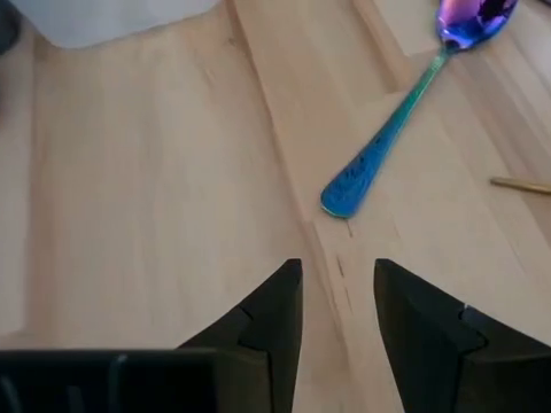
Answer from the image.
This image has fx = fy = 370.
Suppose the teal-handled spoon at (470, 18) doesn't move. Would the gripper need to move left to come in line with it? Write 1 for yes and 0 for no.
0
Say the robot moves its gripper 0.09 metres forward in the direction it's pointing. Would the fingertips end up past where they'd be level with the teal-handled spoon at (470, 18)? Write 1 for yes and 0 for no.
0
